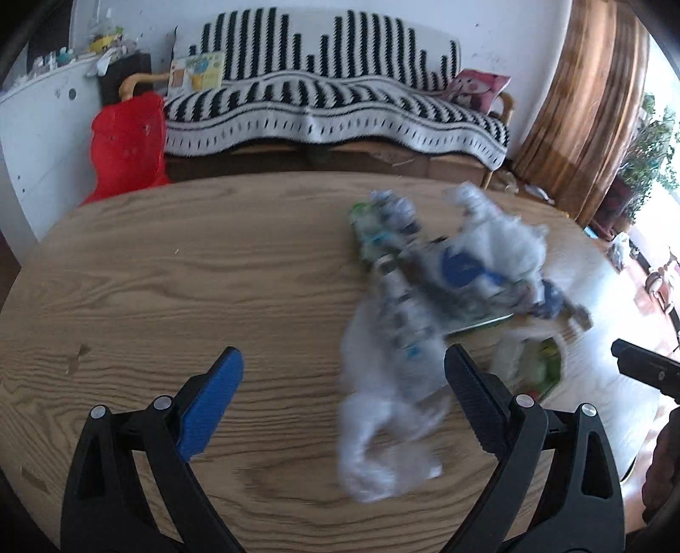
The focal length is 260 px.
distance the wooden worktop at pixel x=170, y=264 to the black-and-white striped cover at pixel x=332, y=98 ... 78.3 centimetres
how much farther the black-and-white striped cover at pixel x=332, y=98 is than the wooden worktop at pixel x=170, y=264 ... 50.3 centimetres
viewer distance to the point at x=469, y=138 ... 84.9 centimetres
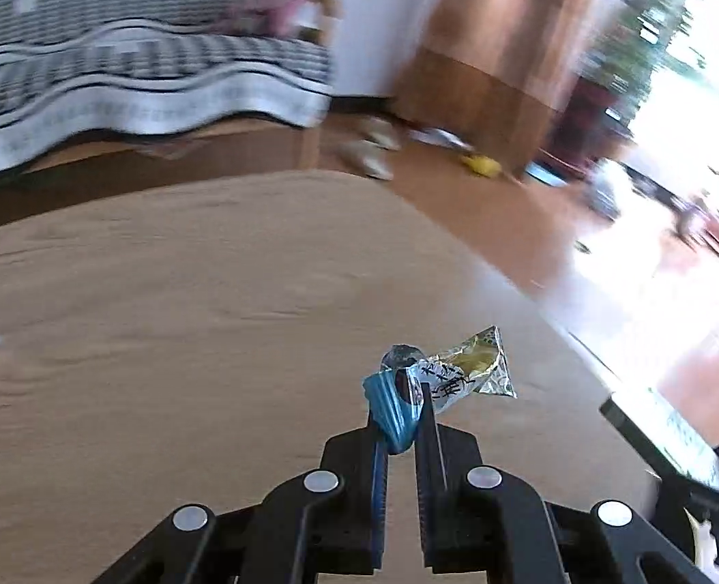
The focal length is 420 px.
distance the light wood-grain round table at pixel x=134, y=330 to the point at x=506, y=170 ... 185.5 centimetres
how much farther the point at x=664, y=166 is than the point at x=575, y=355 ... 197.3 centimetres
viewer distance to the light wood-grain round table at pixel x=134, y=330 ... 27.3 centimetres
